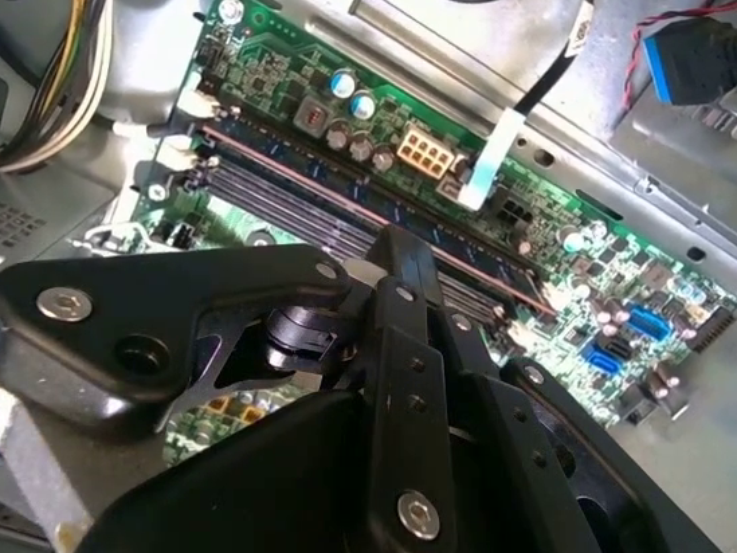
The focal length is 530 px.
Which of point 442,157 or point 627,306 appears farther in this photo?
point 627,306

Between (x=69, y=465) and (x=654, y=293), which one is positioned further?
(x=654, y=293)

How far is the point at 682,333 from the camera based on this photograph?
23.2 cm

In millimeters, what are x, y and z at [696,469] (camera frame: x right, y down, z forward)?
(138, 81, 218)

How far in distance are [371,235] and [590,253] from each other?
0.300ft

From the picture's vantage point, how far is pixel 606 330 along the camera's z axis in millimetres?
222

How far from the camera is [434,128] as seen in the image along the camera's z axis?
19.2 centimetres

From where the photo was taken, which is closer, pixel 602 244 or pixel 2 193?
pixel 2 193

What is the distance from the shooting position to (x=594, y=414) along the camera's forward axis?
25.9 centimetres

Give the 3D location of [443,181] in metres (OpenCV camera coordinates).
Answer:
(0.028, -0.035, 0.194)

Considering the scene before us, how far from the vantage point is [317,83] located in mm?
185

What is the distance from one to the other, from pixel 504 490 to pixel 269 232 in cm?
15.9

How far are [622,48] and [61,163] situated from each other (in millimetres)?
219

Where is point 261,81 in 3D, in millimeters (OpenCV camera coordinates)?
(-37, -68, 185)

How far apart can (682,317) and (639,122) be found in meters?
0.092

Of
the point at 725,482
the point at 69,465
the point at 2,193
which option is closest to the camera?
the point at 69,465

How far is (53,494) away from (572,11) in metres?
0.203

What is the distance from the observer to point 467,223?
21.0 centimetres

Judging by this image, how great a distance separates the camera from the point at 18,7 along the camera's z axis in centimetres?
18.5

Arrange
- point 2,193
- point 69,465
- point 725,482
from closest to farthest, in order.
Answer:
point 69,465 < point 2,193 < point 725,482

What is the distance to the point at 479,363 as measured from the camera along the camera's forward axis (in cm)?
11.0

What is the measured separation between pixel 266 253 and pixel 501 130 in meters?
0.108

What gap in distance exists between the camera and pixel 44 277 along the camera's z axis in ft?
0.240
